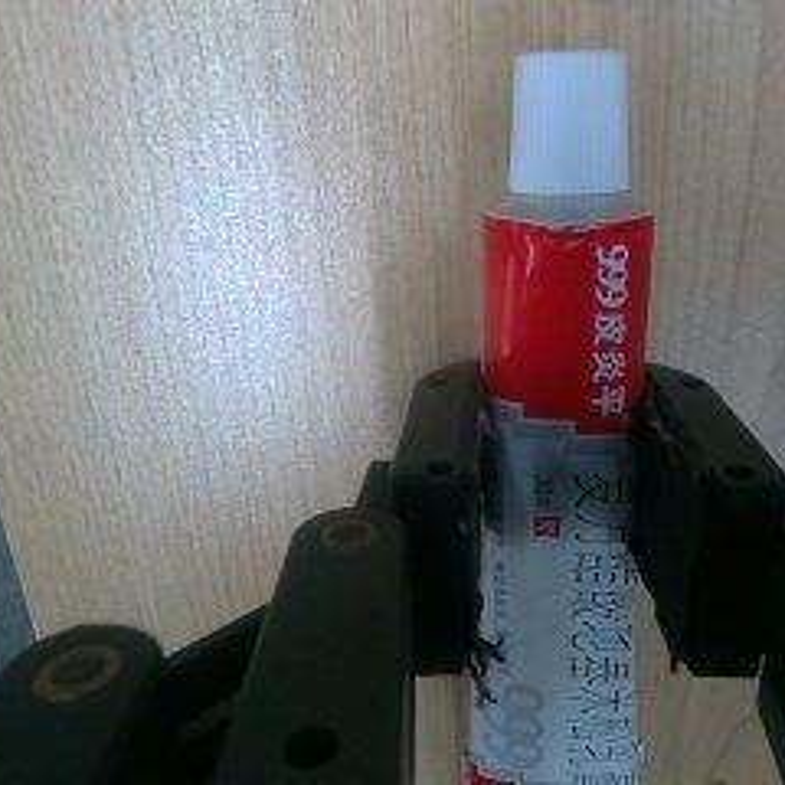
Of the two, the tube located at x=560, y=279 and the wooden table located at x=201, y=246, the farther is the wooden table.
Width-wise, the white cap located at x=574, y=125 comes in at 1 cm.
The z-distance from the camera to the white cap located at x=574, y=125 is 7 cm.
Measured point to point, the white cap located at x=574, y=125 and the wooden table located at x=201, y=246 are 6 cm apart.
